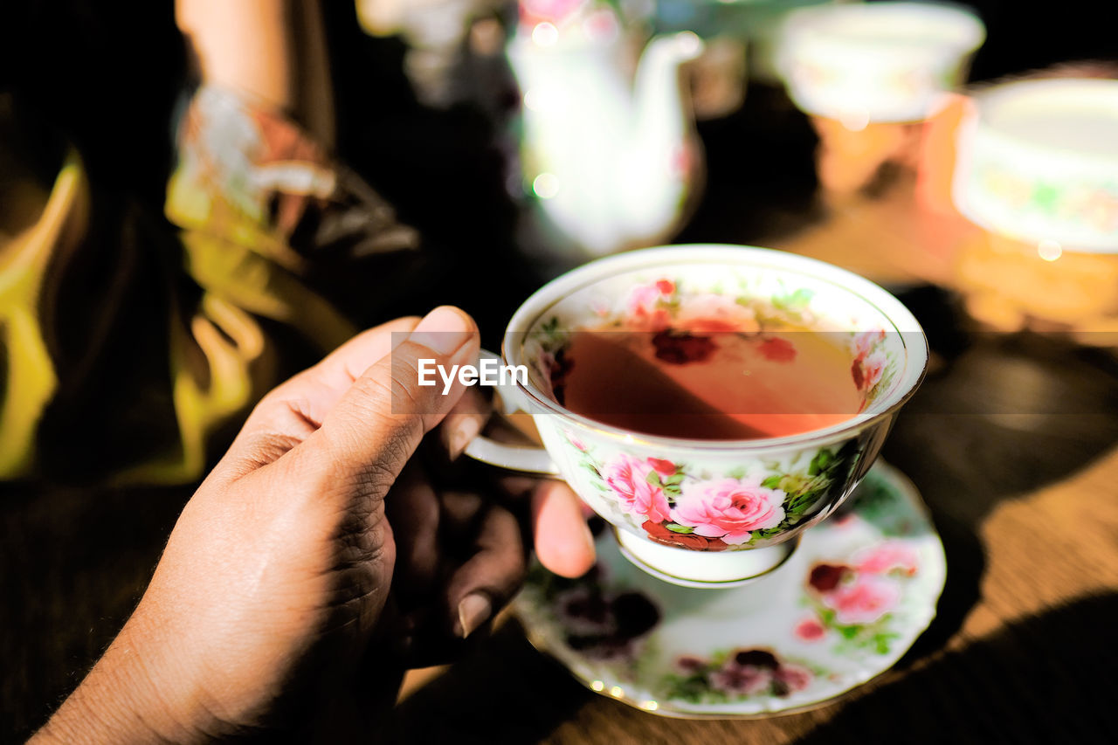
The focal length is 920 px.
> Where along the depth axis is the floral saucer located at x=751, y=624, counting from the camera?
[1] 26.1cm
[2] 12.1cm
1
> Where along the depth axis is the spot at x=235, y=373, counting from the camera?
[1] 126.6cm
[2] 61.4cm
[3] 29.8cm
3
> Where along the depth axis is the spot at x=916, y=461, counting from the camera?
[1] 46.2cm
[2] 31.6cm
2
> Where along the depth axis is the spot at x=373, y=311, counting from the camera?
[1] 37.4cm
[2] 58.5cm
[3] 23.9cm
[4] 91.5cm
1
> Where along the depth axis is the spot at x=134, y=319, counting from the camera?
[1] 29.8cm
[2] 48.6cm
1
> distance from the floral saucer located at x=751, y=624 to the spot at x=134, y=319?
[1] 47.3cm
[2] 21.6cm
2
